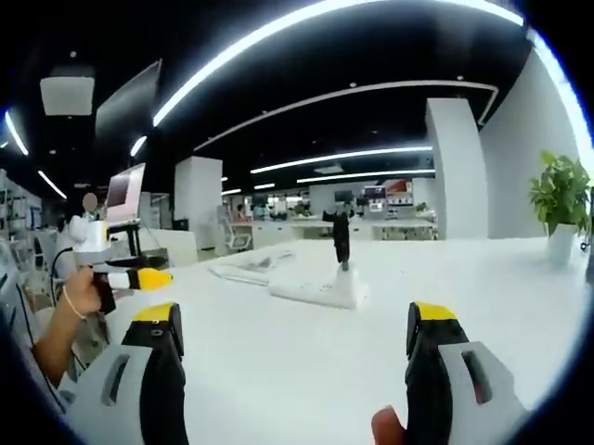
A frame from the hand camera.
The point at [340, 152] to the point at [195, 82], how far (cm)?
352.0
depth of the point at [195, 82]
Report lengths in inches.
68.3
